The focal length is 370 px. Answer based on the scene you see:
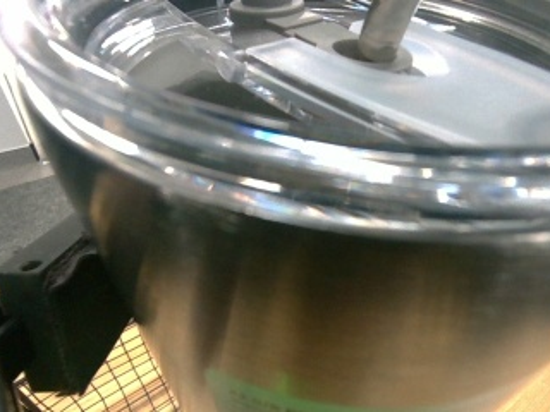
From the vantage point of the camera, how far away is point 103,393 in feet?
0.977

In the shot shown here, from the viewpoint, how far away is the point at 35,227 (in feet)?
4.148

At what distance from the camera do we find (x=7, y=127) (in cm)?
145.3

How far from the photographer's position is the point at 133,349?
0.322 metres

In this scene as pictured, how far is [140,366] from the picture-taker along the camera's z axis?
12.26 inches

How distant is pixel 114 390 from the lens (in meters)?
0.299
